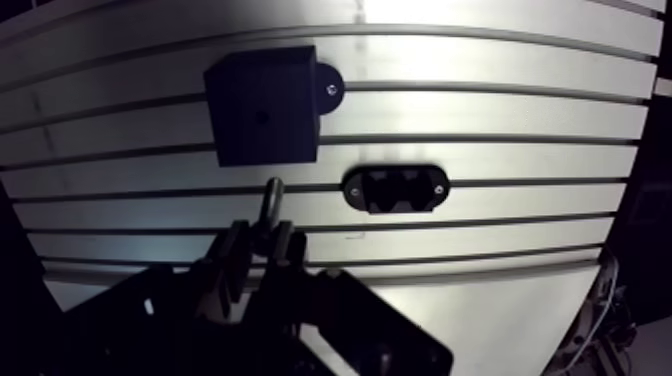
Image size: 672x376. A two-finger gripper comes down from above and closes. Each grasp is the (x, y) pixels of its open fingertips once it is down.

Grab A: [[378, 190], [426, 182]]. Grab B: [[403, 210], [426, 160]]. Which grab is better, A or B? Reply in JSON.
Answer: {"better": "B", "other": "too_narrow"}

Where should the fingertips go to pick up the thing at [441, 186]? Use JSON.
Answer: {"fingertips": [[409, 216], [417, 152]]}

